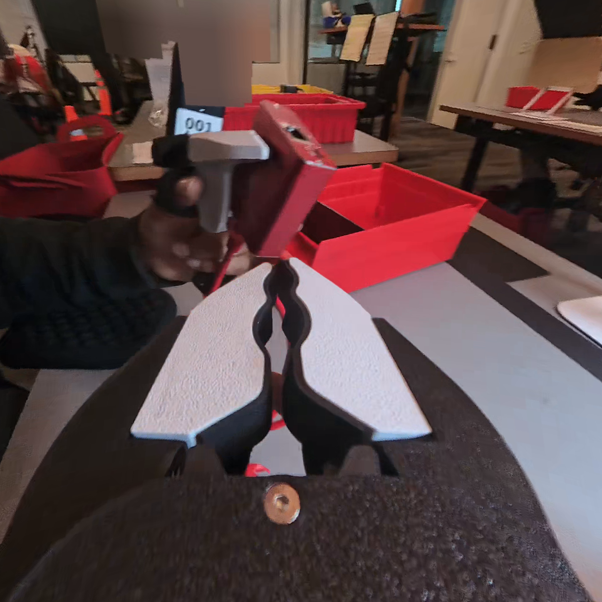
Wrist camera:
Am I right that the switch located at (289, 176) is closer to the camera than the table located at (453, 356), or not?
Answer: Yep.
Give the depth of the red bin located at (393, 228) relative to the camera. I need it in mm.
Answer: 381 mm.
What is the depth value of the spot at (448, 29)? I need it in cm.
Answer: 473.9 cm.
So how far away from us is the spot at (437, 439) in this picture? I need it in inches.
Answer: 2.6 in.
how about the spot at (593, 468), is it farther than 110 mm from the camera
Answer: Yep.
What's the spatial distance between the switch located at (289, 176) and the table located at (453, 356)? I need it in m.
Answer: 0.301 m.
